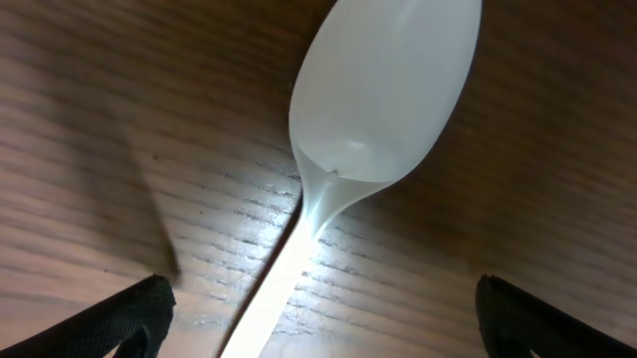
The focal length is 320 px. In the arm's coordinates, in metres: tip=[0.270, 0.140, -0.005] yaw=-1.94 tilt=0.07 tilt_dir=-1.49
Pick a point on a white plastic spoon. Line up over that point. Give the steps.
White plastic spoon: at (383, 90)
Going straight down, the gripper lands at: (316, 272)
Error right in the image ≈ 0.016 m
Error up in the image ≈ 0.058 m
Image right, in the arm's axes = (cos(yaw), sin(yaw)) = (cos(-1.94), sin(-1.94)) = (-0.361, -0.933)
Image up, in the arm's axes = (-sin(yaw), cos(yaw)) = (0.933, -0.361)
Move = error right * image right + error up * image up = 0.016 * (-0.361, -0.933) + 0.058 * (0.933, -0.361) = (0.048, -0.036) m
New position = tip + move = (0.270, 0.140) + (0.048, -0.036) = (0.318, 0.104) m
Length of the move = sqrt(0.048^2 + (-0.036)^2) = 0.060 m
Lined up before moving (within 0.02 m)? 0.060 >= 0.02, so no
